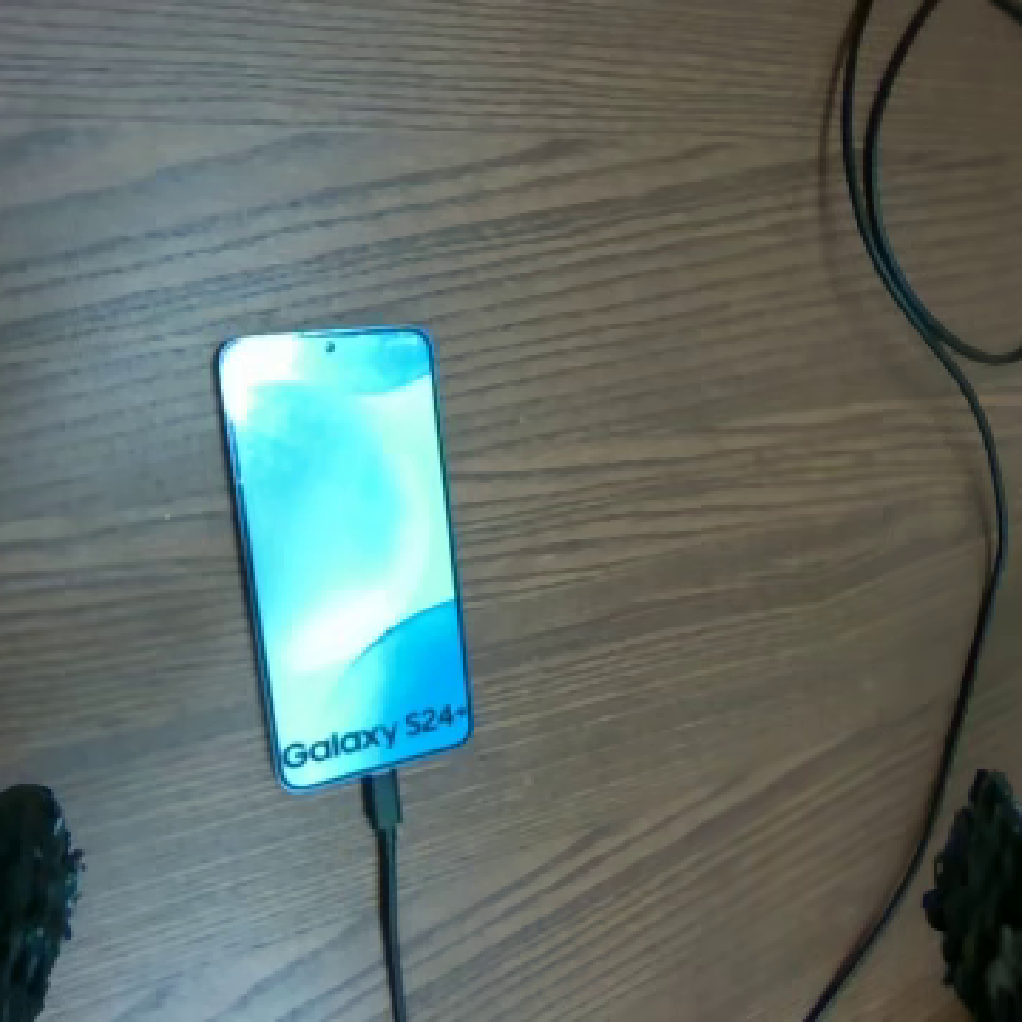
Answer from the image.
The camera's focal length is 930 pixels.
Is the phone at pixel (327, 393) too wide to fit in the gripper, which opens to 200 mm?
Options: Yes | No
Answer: No
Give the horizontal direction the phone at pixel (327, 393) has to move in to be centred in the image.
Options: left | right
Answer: right
